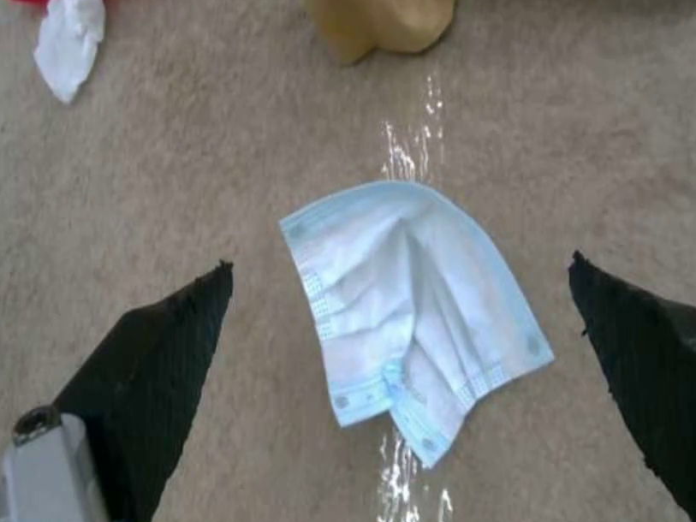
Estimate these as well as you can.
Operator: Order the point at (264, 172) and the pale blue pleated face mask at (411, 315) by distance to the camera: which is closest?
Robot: pale blue pleated face mask at (411, 315)
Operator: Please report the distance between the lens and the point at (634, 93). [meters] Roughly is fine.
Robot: 0.23
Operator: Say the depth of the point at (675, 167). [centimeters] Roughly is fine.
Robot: 21
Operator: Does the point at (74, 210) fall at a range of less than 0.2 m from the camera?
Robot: no
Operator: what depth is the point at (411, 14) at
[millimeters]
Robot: 266
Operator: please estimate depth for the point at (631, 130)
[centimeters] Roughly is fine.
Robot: 23
